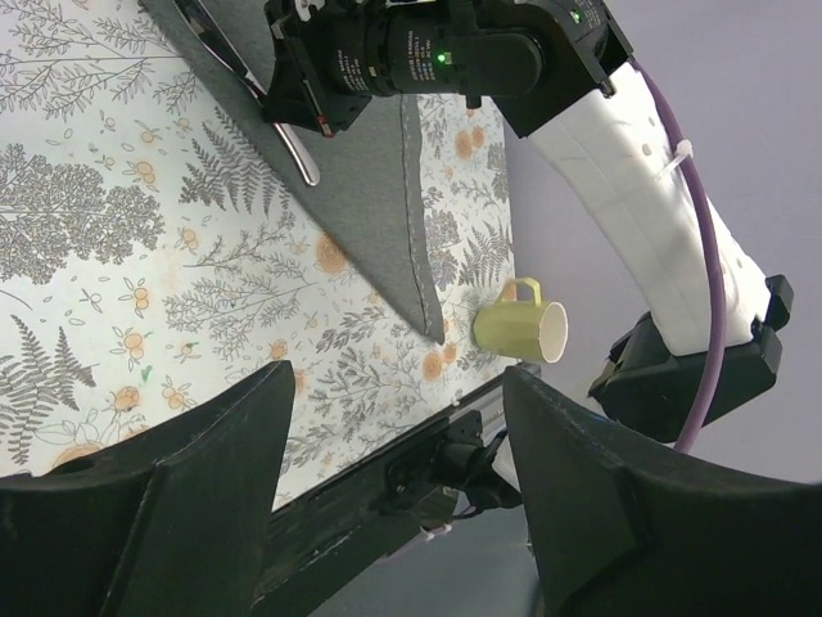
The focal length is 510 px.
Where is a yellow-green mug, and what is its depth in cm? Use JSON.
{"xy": [511, 328], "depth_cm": 66.8}
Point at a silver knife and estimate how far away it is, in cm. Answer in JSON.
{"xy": [229, 54], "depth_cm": 42.2}
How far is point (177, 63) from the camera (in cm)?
39.7
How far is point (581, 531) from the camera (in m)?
0.09
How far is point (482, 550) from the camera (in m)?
0.78
